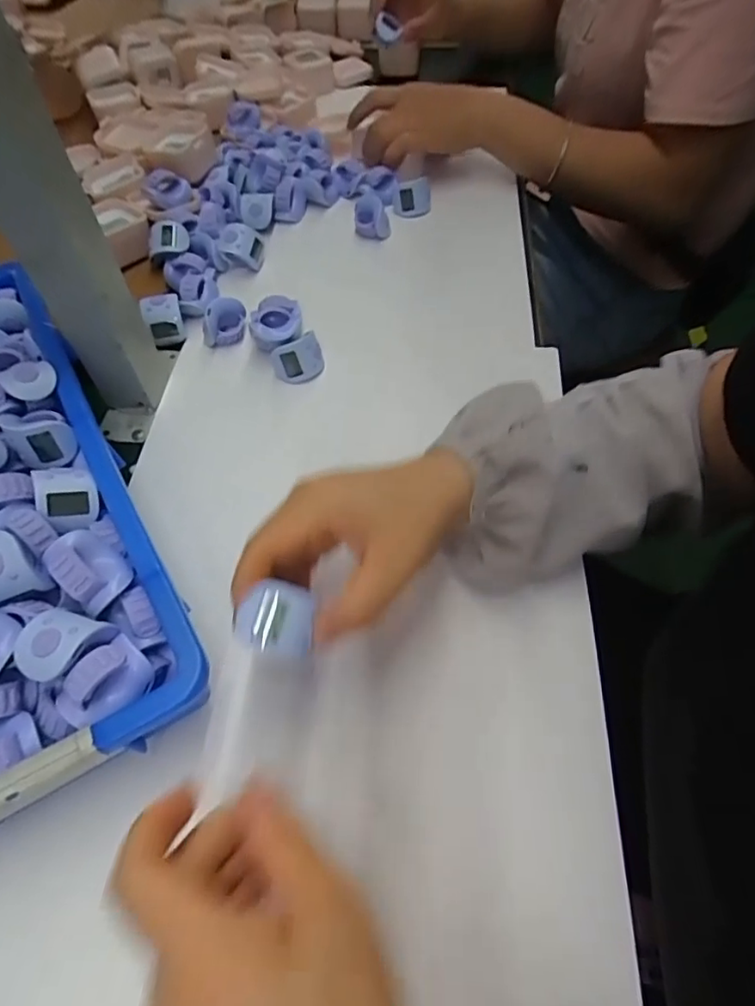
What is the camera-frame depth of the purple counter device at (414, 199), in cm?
58.6
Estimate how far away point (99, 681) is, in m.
0.256
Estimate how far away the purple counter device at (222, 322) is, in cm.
47.9
